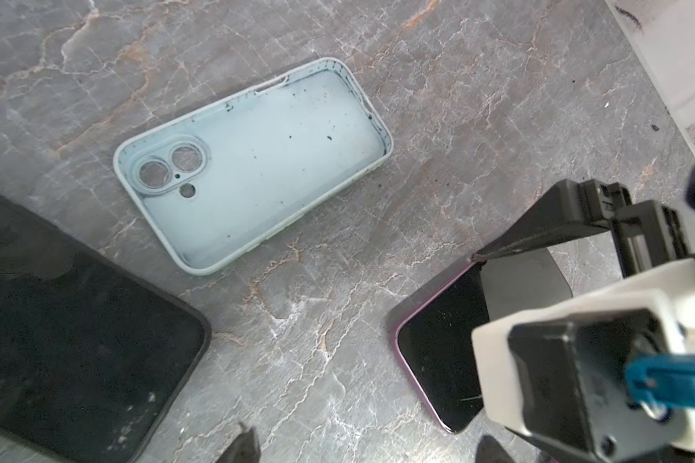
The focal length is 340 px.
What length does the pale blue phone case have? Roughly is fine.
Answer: 15 cm.
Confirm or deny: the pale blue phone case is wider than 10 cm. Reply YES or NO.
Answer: NO.
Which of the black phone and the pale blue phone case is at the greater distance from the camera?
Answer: The pale blue phone case.
